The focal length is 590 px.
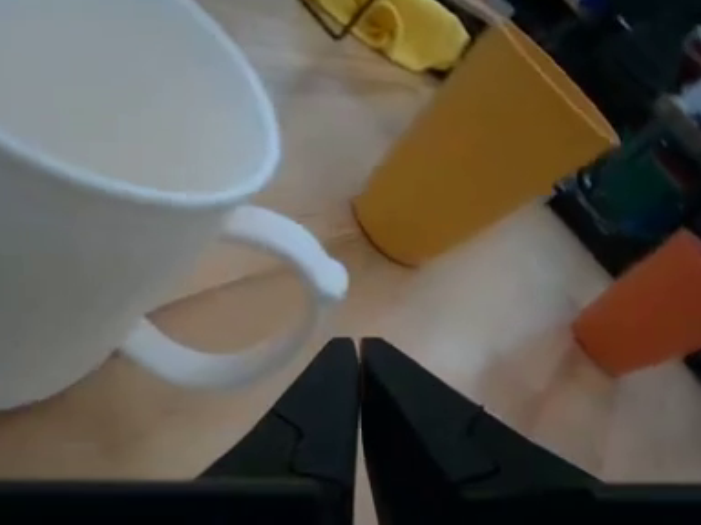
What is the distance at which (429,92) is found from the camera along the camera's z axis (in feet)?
2.094

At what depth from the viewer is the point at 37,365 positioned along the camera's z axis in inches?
5.04

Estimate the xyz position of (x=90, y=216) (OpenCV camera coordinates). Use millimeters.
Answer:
(-43, -8, 96)

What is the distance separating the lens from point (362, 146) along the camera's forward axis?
1.384ft

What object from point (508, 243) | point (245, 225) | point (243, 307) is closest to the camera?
point (245, 225)

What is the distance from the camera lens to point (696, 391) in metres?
0.613

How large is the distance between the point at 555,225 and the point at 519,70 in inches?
16.09

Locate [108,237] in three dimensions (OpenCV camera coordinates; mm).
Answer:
(-43, -4, 102)

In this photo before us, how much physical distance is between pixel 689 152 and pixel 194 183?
7.893 feet

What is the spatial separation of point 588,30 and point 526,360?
3.480 m

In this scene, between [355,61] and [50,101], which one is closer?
[50,101]

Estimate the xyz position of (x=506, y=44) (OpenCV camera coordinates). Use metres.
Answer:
(0.069, -0.097, 0.267)

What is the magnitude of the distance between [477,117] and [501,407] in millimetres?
155

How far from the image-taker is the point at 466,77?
0.285 meters

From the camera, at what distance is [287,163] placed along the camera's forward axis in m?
0.332

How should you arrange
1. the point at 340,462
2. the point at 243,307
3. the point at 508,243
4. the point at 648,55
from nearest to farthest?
the point at 340,462
the point at 243,307
the point at 508,243
the point at 648,55

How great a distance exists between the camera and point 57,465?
0.487 feet

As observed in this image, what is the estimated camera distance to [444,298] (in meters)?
0.361

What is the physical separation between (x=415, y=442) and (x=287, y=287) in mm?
198

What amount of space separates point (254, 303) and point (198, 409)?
0.061m

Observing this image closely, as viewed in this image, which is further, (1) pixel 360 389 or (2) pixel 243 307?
(2) pixel 243 307

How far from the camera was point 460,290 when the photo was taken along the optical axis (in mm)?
383

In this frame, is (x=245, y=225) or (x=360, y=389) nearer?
(x=360, y=389)
